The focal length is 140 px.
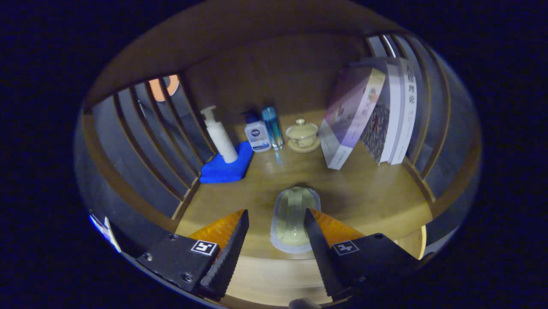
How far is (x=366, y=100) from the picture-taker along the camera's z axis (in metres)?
0.169

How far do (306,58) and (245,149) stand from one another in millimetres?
333

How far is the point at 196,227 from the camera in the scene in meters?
0.212

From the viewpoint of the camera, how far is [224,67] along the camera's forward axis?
0.264m

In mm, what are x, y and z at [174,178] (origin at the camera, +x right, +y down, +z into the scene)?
(-252, 61, 260)

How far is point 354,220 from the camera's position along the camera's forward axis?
0.169 meters

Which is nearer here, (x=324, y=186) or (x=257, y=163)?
(x=324, y=186)

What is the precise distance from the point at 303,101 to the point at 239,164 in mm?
248

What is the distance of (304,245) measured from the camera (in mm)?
140

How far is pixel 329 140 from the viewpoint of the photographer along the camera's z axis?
290 millimetres

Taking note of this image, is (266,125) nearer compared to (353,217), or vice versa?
(353,217)

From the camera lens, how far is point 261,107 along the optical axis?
34.4cm

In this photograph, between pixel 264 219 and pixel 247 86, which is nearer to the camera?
pixel 264 219

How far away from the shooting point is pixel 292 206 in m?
0.171

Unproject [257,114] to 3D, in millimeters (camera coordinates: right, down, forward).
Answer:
(-56, -127, 351)

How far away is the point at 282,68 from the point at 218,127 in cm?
23.2

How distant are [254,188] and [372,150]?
11.36 inches

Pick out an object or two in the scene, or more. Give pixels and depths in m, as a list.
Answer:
- glossy domed packet (293, 214): 0.161 m
- wooden countertop (368, 193): 0.202 m
